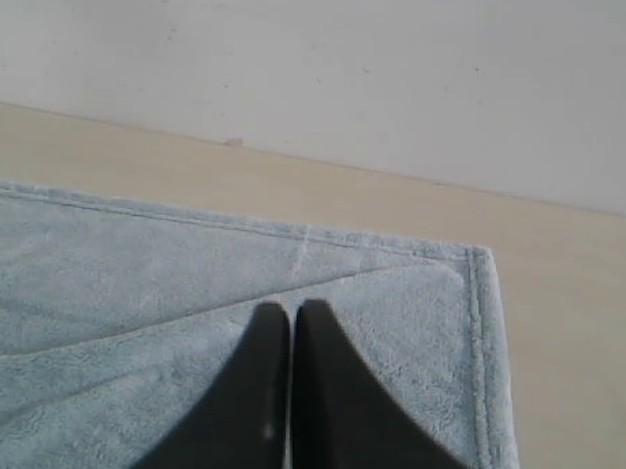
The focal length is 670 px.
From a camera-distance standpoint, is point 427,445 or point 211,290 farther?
point 211,290

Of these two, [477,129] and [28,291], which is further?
[477,129]

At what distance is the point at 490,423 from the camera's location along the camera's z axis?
1.344 ft

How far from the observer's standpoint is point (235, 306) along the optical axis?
0.478 meters

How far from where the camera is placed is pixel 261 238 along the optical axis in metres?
0.565

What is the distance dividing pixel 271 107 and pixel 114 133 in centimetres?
18.1

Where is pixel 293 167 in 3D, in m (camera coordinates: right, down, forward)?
(-0.021, -0.070, 0.701)

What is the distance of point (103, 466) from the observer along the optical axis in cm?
35.5

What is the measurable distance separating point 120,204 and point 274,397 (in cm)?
53.2

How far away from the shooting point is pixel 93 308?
462 mm

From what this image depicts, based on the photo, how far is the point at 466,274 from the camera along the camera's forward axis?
0.549 m

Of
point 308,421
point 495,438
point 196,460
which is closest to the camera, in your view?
point 196,460

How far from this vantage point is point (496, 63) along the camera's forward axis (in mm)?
612

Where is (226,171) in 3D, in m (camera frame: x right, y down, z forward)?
(-0.088, -0.063, 0.674)

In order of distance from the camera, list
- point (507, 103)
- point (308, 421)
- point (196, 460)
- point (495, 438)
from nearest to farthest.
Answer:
1. point (196, 460)
2. point (308, 421)
3. point (495, 438)
4. point (507, 103)

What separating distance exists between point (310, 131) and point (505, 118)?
195 millimetres

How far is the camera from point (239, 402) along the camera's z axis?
0.085 metres

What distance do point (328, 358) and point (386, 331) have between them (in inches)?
15.08

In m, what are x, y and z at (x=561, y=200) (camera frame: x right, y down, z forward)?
(0.247, -0.035, 0.679)

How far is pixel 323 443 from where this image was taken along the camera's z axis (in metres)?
0.078

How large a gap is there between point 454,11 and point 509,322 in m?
0.278

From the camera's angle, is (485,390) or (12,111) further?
(12,111)

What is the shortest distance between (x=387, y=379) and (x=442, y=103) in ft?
1.041
